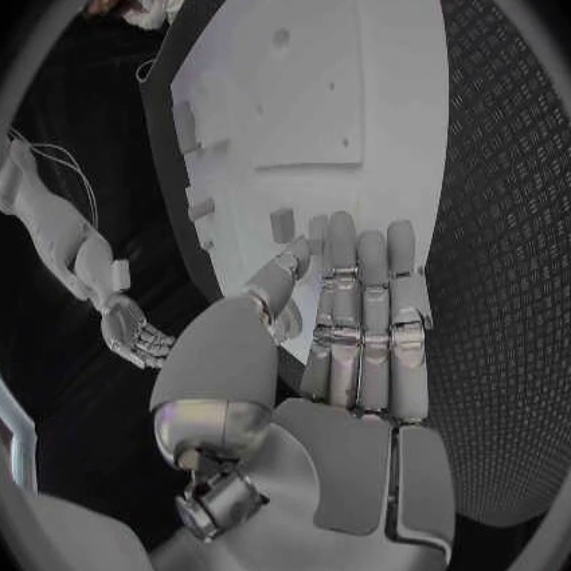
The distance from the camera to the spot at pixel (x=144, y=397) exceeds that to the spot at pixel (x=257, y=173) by fifty-two centimetres.
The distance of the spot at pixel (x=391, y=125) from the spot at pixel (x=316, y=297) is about fourteen centimetres.
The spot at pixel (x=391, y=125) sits eight centimetres from the camera.
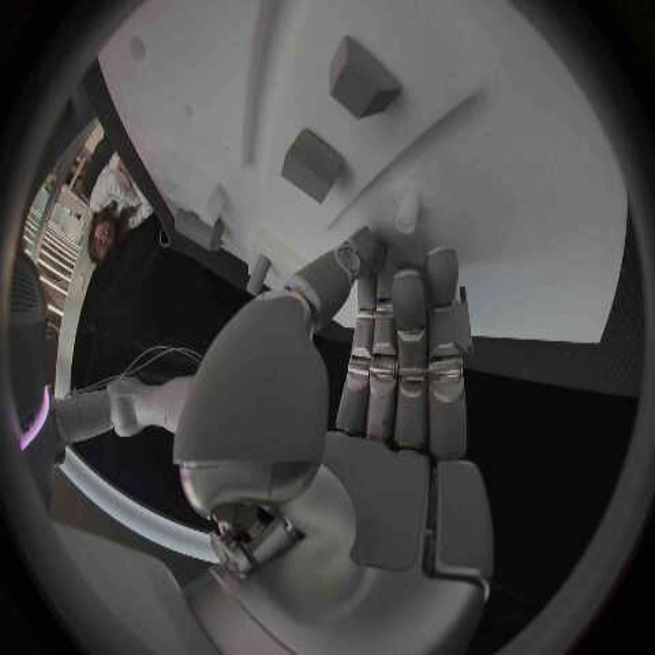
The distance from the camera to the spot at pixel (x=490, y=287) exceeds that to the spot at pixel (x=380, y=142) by four centimetres.
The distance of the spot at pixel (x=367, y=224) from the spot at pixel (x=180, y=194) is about twenty centimetres.
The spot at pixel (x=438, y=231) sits nine centimetres from the camera.
